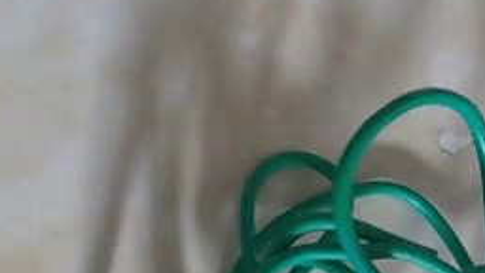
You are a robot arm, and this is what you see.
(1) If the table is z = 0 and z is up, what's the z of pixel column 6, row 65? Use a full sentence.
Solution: Relative to the table, the height of pixel column 6, row 65 is 0 millimetres.
